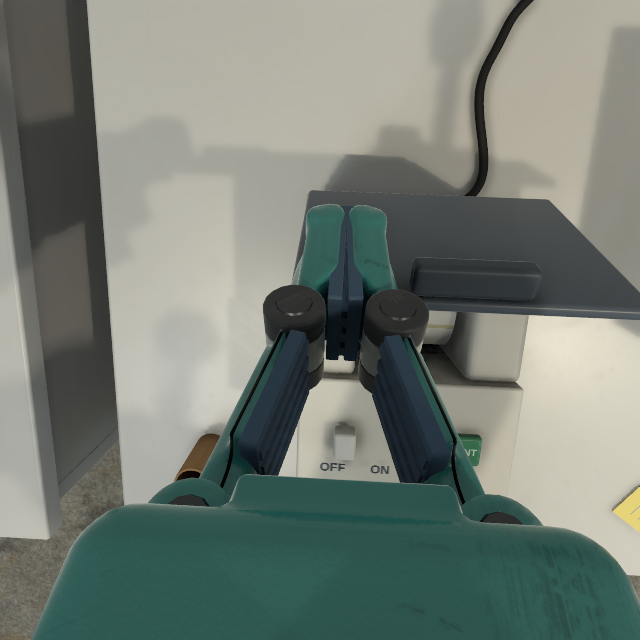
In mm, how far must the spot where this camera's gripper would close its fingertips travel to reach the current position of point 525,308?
61

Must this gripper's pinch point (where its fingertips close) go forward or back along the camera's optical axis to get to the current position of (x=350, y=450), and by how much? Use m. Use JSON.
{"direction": "forward", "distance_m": 0.102}

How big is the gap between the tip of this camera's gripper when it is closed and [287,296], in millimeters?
38

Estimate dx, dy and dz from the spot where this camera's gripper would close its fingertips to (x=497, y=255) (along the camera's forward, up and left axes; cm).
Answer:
(3.2, 0.7, -6.0)

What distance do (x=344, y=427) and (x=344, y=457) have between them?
0.02 meters

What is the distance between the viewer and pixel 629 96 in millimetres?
292

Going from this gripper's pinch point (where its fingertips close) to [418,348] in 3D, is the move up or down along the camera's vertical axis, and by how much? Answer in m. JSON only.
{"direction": "down", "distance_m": 0.025}

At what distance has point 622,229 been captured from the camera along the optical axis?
31.2cm

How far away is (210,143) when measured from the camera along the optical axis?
309 millimetres

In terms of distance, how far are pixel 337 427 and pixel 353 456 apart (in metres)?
0.02

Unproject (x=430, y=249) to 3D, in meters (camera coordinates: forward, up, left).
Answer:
(0.169, 0.027, -0.043)

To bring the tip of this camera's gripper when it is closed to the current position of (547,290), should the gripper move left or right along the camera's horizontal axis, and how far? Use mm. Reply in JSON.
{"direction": "right", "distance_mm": 69}

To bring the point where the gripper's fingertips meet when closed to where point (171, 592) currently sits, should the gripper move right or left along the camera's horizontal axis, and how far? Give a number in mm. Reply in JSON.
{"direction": "left", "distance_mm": 24}

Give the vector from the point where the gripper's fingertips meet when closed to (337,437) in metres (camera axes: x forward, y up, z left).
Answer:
(0.100, -0.081, -0.002)

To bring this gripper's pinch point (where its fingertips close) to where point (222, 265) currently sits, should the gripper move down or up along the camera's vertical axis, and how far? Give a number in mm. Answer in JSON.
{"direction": "up", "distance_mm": 23}

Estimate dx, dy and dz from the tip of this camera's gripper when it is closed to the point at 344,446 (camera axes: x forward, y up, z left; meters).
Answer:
(0.101, -0.087, -0.006)

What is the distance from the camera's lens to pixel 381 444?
0.25 m

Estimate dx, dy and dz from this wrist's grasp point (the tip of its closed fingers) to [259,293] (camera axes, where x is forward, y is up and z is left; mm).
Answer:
(197, 2, 54)

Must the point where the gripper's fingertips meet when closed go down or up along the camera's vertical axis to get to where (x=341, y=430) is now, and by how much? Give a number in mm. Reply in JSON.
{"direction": "down", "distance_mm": 79}
